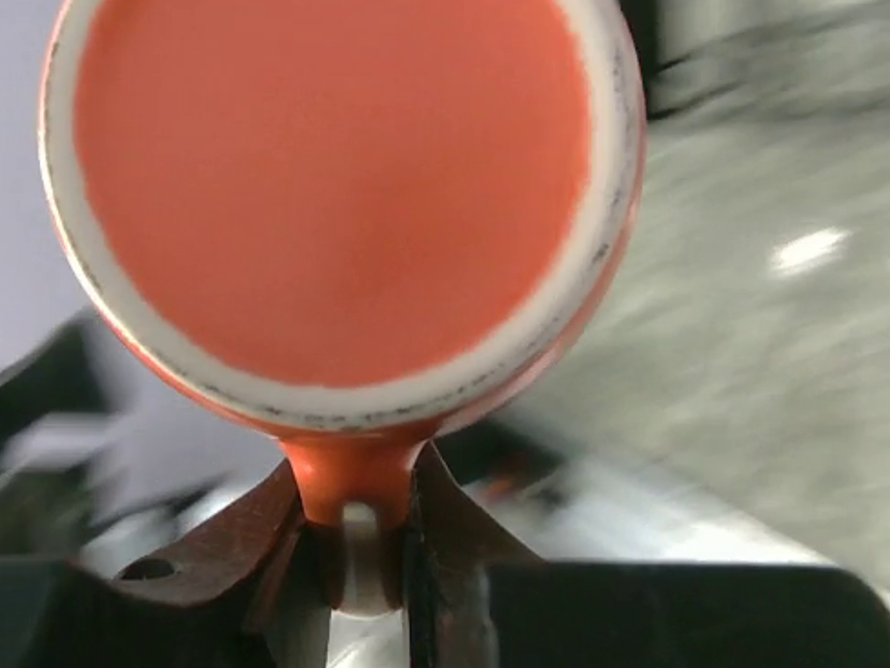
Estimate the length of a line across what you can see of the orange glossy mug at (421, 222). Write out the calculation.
Real size ~ 5.3 cm
Edge pixels: (55, 222), (630, 222)
Size in the image = 630 - 55 = 575 px
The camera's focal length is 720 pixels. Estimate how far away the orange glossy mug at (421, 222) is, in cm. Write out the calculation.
Distance = focal length * real size / size in the image = 720 * 5.3 / 575 = 6.6 cm
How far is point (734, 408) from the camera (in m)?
0.386
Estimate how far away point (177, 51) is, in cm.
6.3
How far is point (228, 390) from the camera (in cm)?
6.5
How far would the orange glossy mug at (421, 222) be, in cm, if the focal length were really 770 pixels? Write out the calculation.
Distance = focal length * real size / size in the image = 770 * 5.3 / 575 = 7.1 cm
